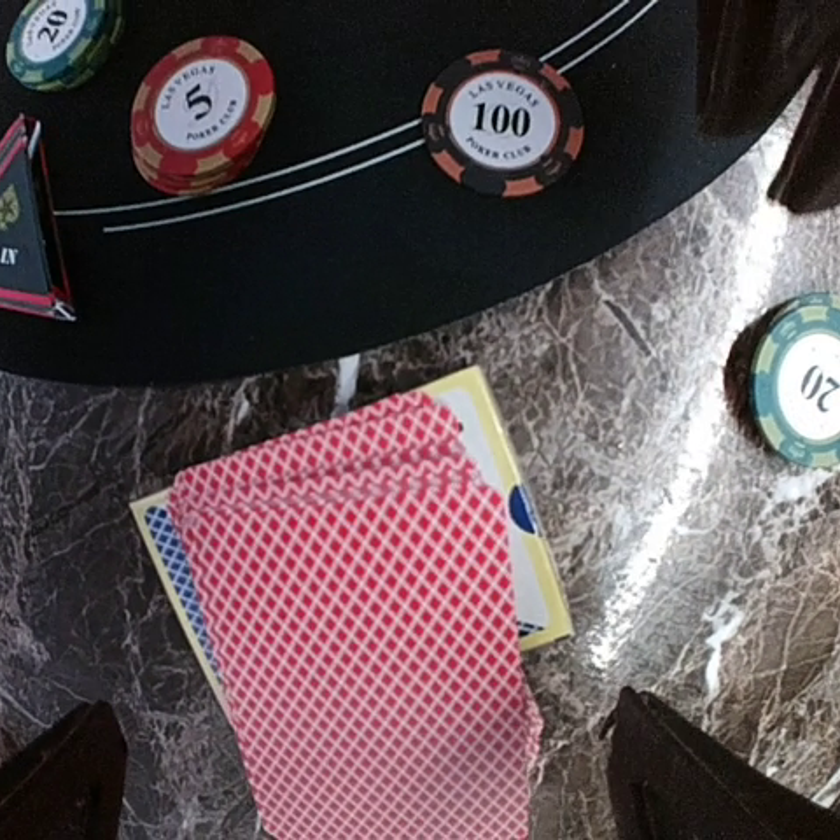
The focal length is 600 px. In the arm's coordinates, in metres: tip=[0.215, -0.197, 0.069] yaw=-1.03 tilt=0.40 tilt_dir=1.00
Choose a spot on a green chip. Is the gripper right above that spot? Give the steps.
Green chip: at (819, 357)
Spot straight below the gripper: (386, 679)
Offset right in the image ≈ 0.105 m
Offset up in the image ≈ 0.065 m
Image right, in the arm's axes = (cos(yaw), sin(yaw)) = (cos(-1.03), sin(-1.03)) = (0.515, -0.857)
Image up, in the arm's axes = (-sin(yaw), cos(yaw)) = (0.857, 0.515)
Move = offset right · image right + offset up · image up = 0.105 · (0.515, -0.857) + 0.065 · (0.857, 0.515) = (0.110, -0.057) m
Target = tip + move = (0.215, -0.197) + (0.110, -0.057) = (0.325, -0.254) m
Distance to move = √(0.110² + (-0.057)²) = 0.124 m
Lined up (within 0.02 m)? 0.124 ≥ 0.02, so no
